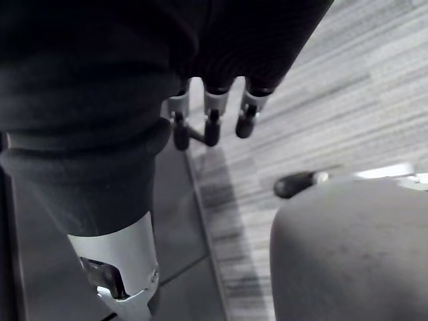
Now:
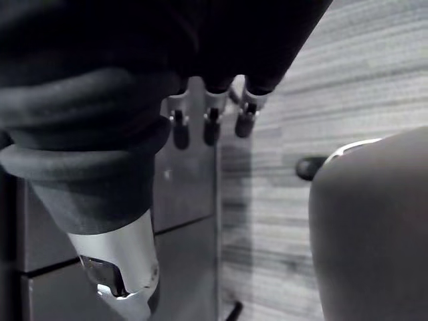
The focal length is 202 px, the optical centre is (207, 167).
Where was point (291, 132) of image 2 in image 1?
[261, 158]
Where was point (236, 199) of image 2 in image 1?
[228, 230]
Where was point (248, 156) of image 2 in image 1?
[229, 188]
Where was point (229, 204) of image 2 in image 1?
[222, 238]
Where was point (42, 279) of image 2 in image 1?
out of view
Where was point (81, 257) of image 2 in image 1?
on the gripper
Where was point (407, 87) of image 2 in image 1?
[345, 102]
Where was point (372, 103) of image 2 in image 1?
[321, 121]
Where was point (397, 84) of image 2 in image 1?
[336, 101]
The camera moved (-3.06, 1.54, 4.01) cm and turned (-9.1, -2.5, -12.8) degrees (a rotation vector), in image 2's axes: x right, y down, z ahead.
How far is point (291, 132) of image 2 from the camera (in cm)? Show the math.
In image 1: (261, 158)
Lens distortion: small
Without the rotation = (261, 158) rotated by (9.1, 2.5, 12.8) degrees = (276, 139)
Parallax in x = 276 - 291 = -15 px
Pixels from centre = 276 - 207 = 69 px
Depth = (focal length × move right - pixels from centre × move ahead) / parallax = (202 × (-3.06) - 69 × 4.01) / (-15) = (-618.12 - 276.69) / (-15) = -894.81 / (-15) = 59.7 cm
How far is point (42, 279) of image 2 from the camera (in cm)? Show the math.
In image 1: out of view, so can't triangulate
Depth by eye ≈ 17.8 cm
